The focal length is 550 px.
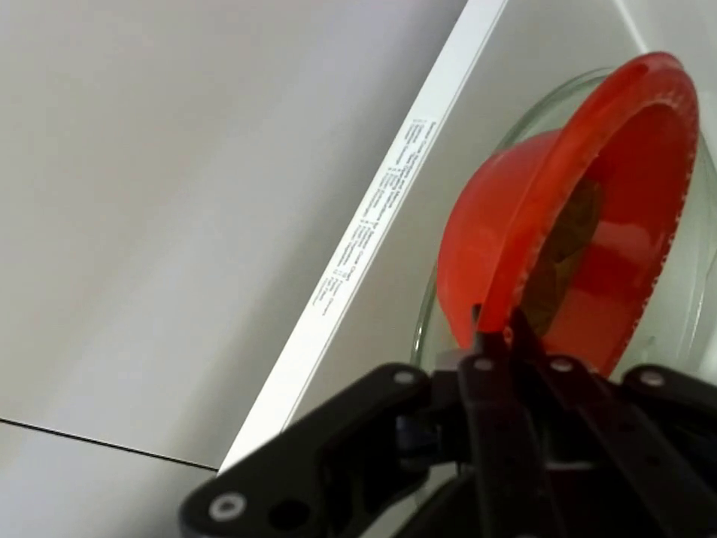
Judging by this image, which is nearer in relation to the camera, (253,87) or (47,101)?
(47,101)

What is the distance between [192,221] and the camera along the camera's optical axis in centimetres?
28.3

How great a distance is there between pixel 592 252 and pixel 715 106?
0.899 feet

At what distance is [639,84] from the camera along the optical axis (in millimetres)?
152

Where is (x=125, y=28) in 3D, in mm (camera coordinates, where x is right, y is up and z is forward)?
(-100, 104, 247)

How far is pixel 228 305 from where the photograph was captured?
0.999 ft

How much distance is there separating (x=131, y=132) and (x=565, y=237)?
196 mm

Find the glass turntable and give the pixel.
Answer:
(427, 318)

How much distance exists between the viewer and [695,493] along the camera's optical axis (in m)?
0.075

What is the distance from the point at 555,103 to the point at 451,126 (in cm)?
7.9

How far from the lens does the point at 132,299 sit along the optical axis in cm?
27.4

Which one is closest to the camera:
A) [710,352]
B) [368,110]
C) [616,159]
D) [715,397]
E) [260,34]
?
[715,397]

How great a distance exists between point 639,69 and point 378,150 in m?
0.200

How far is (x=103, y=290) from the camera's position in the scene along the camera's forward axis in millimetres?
266

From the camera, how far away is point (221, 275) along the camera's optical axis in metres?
0.298

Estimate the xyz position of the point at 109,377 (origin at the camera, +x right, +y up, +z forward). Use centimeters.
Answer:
(-12.0, -5.2, 27.6)

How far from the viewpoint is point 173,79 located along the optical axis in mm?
263

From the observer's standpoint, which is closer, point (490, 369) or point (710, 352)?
point (490, 369)
